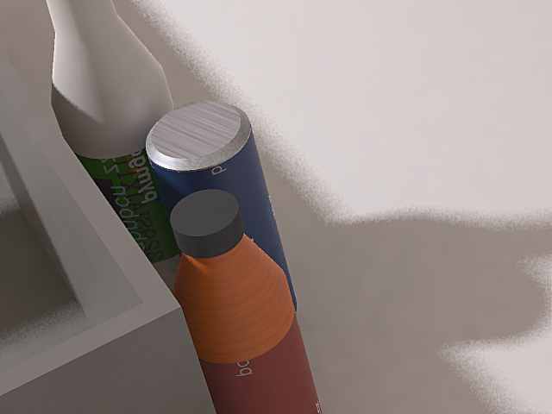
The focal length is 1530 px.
A straight line from the bottle at (x=239, y=312) to the surface at (x=212, y=1) would be 46 cm long.
The distance separating the surface at (x=334, y=217) and the surface at (x=257, y=212) is roughly 13 cm.
The 3D distance between the surface at (x=78, y=96) and the surface at (x=211, y=333) comes to 16 cm.
Measured from the camera, the surface at (x=334, y=217) is 89 cm away.
